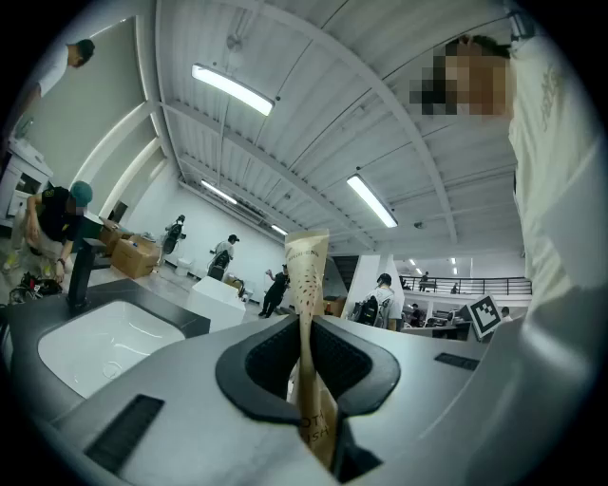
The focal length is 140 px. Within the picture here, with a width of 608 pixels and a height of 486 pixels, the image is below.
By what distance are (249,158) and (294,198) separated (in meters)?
1.378

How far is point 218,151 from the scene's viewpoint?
2402 mm

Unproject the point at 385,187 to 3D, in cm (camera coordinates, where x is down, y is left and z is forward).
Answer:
(-92.5, -132.3, 205.7)

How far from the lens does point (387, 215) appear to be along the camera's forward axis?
2.145 meters

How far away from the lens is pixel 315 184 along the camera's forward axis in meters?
2.679

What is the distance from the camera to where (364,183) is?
5.905ft

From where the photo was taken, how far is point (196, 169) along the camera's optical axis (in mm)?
3226

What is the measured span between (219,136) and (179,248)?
4164 mm

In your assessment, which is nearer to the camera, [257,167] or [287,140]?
[287,140]

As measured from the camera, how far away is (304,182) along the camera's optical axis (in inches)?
106.65

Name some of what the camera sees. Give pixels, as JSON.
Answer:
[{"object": "flat tan speckled toiletry tube", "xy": [308, 275]}]

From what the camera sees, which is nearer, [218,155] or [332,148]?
[332,148]

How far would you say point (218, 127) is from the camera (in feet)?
6.209

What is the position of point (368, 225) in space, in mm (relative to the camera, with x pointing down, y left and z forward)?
(-443, -1518, 3198)

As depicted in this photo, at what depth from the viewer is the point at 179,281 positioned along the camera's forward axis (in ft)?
10.050

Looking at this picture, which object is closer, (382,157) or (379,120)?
(379,120)

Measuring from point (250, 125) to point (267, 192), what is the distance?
71.39 inches

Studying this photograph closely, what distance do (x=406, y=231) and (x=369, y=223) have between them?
863mm
